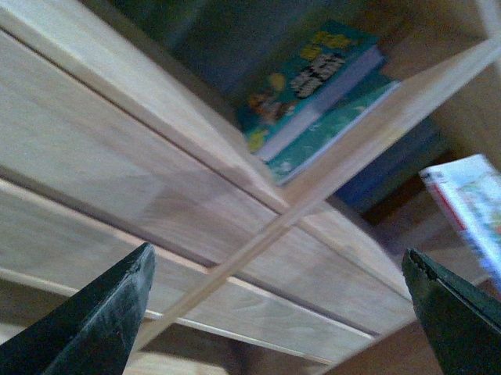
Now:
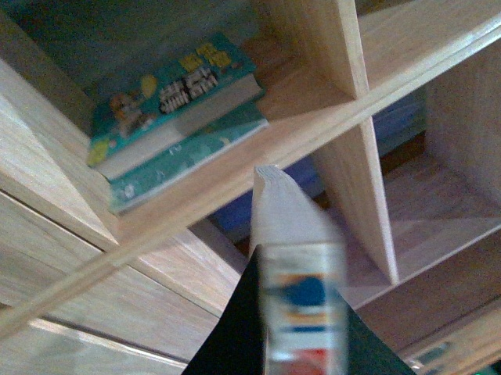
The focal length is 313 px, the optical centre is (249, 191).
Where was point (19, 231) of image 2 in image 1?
[225, 203]
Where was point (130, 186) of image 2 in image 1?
[285, 163]
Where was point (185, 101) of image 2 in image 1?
[319, 84]
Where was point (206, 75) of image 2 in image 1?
[329, 58]
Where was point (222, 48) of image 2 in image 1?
[337, 31]
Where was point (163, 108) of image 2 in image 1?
[299, 94]
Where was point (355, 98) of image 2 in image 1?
[486, 38]
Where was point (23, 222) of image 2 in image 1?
[228, 195]
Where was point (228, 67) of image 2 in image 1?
[350, 46]
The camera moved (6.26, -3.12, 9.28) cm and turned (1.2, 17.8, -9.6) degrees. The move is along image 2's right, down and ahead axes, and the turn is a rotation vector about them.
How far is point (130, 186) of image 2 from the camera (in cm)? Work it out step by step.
Match in image 1: (285, 163)
Lens distortion: small
With the camera's turn undone = (285, 163) rotated by (-1.2, -17.8, 9.6) degrees = (191, 168)
Parallax in x = 191 − 130 = 61 px
Pixels from centre = 191 − 249 = -58 px
Depth = (focal length × move right − pixels from centre × move ahead) / parallax = (313 × 6.26 − (-58) × 9.28) / 61 = (1959.38 − (-538.24)) / 61 = 2497.62 / 61 = 40.9 cm
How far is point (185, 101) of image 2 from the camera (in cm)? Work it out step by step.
Match in image 1: (319, 84)
Lens distortion: small
With the camera's turn undone = (319, 84) rotated by (-1.2, -17.8, 9.6) degrees = (237, 99)
Parallax in x = 237 − 185 = 52 px
Pixels from centre = 237 − 249 = -12 px
Depth = (focal length × move right − pixels from centre × move ahead) / parallax = (313 × 6.26 − (-12) × 9.28) / 52 = (1959.38 − (-111.36)) / 52 = 2070.74 / 52 = 39.8 cm
